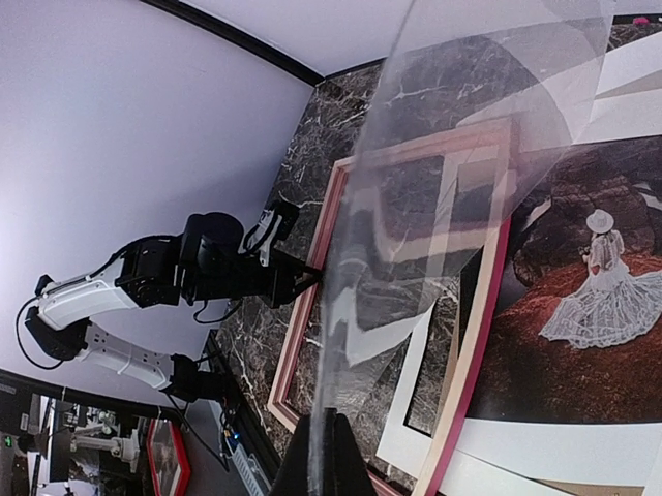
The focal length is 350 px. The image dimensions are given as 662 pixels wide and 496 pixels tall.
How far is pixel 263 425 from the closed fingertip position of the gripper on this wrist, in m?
0.550

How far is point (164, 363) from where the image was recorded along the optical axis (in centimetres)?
62.9

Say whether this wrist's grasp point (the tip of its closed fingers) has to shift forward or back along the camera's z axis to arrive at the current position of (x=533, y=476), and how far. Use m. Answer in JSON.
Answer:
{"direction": "forward", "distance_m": 0.123}

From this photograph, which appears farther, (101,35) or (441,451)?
(101,35)

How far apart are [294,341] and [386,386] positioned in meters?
0.207

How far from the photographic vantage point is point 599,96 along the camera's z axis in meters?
0.253

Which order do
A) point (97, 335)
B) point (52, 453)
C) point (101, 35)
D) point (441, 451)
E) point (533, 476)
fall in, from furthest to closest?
point (52, 453)
point (101, 35)
point (97, 335)
point (441, 451)
point (533, 476)

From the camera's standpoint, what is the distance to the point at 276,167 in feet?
2.873

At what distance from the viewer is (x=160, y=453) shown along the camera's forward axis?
0.946m

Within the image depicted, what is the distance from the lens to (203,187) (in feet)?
2.634

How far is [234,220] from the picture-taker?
16.96 inches

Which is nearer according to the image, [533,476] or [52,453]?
[533,476]

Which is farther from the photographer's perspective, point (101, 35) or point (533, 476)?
point (101, 35)

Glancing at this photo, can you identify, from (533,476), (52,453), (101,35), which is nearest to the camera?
(533,476)

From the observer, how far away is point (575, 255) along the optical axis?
25.2cm

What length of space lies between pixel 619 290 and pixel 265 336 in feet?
1.887

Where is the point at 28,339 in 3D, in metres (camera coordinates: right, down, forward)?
(-0.732, 0.227, 0.655)

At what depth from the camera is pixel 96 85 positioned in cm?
62.6

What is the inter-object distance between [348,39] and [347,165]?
10.82 inches

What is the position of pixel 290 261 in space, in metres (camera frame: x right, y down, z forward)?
(-0.045, 0.019, 0.501)

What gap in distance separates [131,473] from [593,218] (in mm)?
1775

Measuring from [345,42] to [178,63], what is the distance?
1.286 ft

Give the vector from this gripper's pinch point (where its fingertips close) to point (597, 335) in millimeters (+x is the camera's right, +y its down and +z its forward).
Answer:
(219, 17, 124)

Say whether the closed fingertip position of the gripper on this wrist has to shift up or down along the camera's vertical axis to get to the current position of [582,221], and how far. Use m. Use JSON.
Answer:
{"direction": "up", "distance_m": 0.076}

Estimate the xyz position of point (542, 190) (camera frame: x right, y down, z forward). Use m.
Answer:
(0.213, -0.056, 0.293)

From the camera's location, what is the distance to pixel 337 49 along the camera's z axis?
2.213 ft

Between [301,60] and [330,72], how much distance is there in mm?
79
